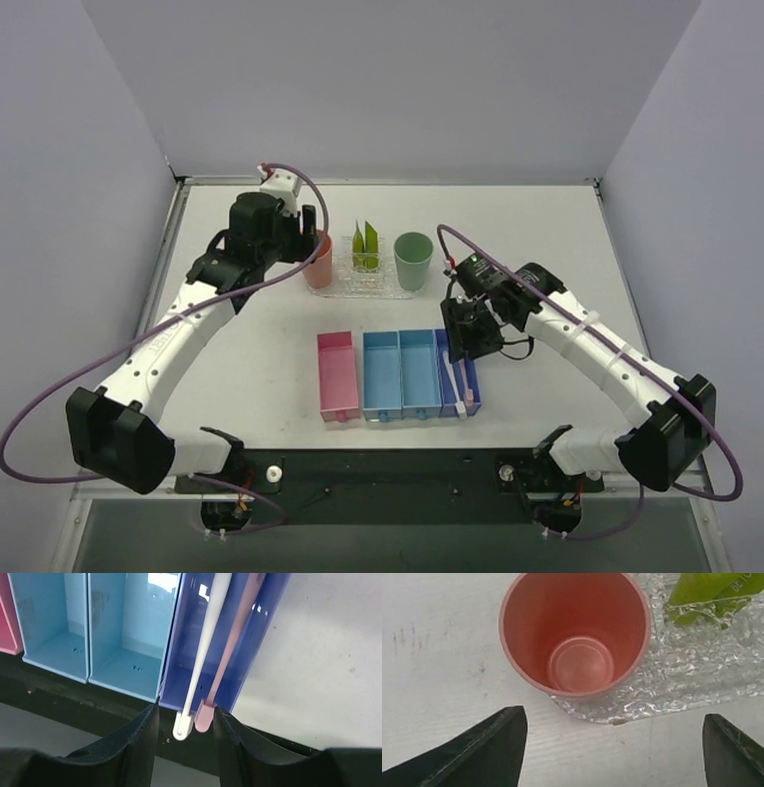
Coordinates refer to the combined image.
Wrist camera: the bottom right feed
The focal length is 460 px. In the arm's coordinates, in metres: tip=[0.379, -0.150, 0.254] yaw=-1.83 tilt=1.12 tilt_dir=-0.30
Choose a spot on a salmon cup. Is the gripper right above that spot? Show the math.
Salmon cup: at (573, 623)
Where the gripper would land: (598, 755)
Offset right in the image: about -0.023 m
Offset up in the image: about 0.103 m
Image right, in the arm's axes = (cos(yaw), sin(yaw)) = (cos(-1.83), sin(-1.83)) = (-0.256, -0.967)
Image up, in the arm's axes = (-sin(yaw), cos(yaw)) = (0.967, -0.256)
Move = offset right * image right + offset up * image up = -0.023 * (-0.256, -0.967) + 0.103 * (0.967, -0.256) = (0.105, -0.004) m
Target = tip + move = (0.379, -0.150) + (0.105, -0.004) = (0.484, -0.154) m
Distance to move = sqrt(0.105^2 + (-0.004)^2) = 0.105 m
Lined up (within 0.02 m)? 0.105 >= 0.02, so no
